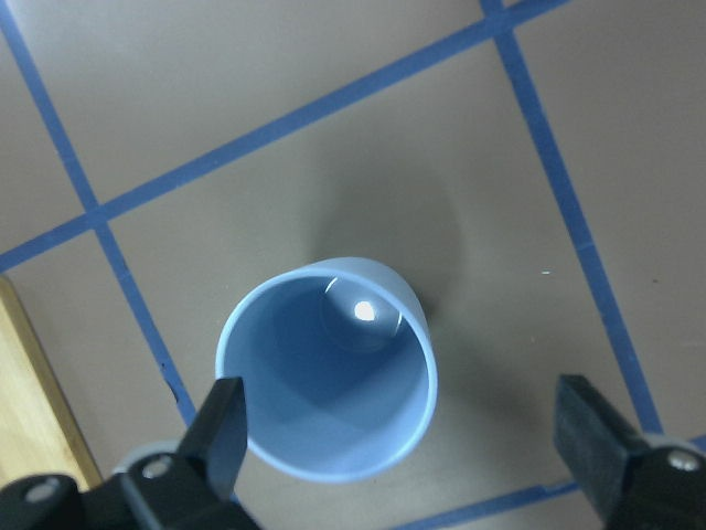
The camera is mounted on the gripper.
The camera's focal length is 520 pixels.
> What's the spatial distance between the point at (191,70) and the point at (474,410), in meters? Format: JSON
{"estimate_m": 0.233}
> The point at (509,399) from the point at (528,347), distance, in meters? Format: JSON
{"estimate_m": 0.030}
> What's the depth of the point at (191,70) in this frame, in meters? Format: JSON
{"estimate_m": 0.267}
> In this picture, how far from the camera is the point at (511,285), in meters? Format: JSON
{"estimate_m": 0.264}
> Has the point at (528,347) got more than 0.41 metres of space between it and the camera? Format: JSON
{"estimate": false}
> So how far is the point at (545,286) from the point at (592,347), in meters? Format: JSON
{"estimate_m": 0.040}
> what depth is the point at (474,410) at
Report lengths in meters. Format: JSON
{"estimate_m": 0.278}
